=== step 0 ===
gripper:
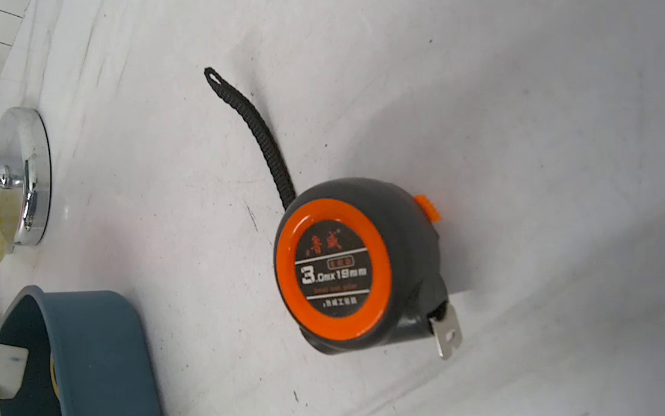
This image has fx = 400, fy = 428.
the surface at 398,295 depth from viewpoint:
4.8 inches
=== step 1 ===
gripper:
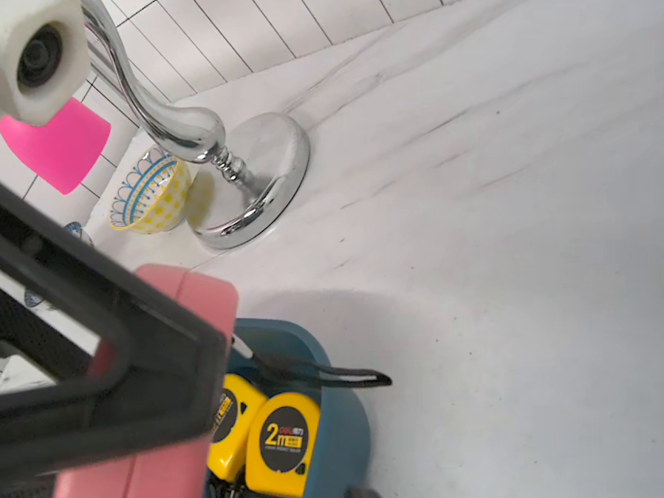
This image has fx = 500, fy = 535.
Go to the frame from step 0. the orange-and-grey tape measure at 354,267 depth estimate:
5.1 inches
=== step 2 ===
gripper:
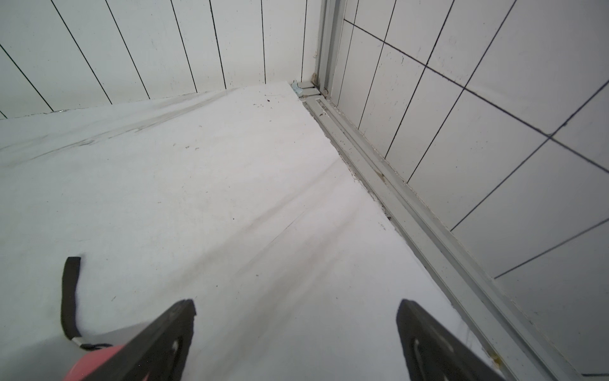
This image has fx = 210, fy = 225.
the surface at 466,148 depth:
9.7 inches
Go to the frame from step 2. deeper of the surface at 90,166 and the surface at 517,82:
the surface at 90,166
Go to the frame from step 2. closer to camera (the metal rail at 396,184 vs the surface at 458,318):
the surface at 458,318
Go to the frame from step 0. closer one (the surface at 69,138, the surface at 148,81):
the surface at 148,81
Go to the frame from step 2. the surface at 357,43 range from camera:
14.4 inches
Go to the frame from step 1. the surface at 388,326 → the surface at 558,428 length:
4.2 inches
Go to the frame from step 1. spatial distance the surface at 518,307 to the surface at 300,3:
15.6 inches
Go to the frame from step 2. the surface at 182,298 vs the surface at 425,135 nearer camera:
the surface at 182,298
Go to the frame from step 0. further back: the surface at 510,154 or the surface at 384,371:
the surface at 384,371
